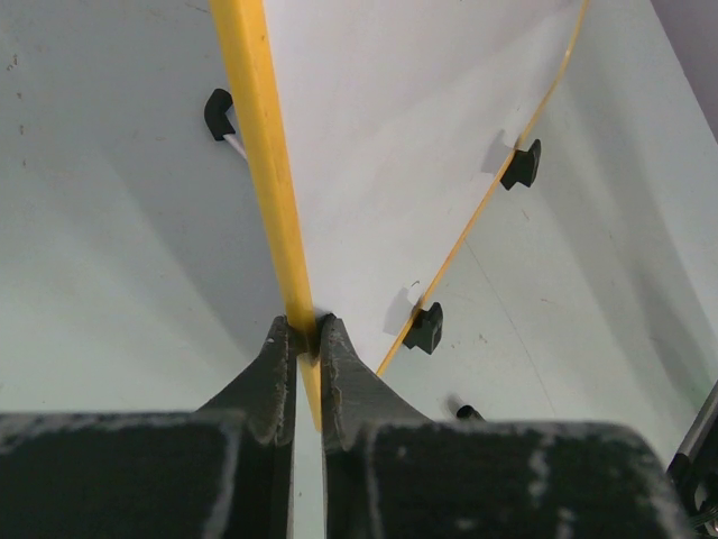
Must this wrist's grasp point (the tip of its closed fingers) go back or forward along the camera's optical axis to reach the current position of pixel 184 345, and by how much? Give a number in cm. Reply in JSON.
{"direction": "forward", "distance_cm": 6.1}

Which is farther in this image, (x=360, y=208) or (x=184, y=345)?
(x=184, y=345)

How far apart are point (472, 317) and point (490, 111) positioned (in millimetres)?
135

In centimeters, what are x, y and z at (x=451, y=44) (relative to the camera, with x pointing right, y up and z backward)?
(2.7, 6.7, -14.6)

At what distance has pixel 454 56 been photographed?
0.154 metres

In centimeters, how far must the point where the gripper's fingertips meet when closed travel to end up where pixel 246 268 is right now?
9.5

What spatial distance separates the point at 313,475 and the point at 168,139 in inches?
6.87

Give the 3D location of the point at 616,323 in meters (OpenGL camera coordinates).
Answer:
(0.201, -0.043, -0.396)

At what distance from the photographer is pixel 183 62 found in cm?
23.5

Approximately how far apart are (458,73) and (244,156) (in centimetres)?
12.1

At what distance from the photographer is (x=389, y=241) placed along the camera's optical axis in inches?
6.52

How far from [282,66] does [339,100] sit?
0.074ft

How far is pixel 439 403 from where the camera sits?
282mm

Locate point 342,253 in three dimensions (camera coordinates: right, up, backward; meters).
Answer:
(-0.005, 0.004, -0.132)

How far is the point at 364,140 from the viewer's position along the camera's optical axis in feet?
0.387

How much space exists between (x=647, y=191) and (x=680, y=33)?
250 mm

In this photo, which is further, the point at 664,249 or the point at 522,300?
the point at 664,249

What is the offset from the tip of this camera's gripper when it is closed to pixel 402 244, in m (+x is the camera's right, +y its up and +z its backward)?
(0.030, 0.029, -0.032)

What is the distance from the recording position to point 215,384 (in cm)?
21.4

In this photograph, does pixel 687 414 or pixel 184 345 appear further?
pixel 687 414

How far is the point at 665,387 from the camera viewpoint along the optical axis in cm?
41.7

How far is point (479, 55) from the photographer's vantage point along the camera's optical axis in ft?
0.574

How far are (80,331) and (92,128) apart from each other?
90 millimetres

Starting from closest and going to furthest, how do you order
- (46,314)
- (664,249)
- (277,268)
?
1. (277,268)
2. (46,314)
3. (664,249)

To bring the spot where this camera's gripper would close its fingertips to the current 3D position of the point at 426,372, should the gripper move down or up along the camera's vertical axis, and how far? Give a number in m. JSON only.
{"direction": "down", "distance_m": 0.040}

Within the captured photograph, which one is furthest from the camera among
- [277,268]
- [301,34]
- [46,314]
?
[46,314]

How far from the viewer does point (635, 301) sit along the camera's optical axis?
1.371 feet
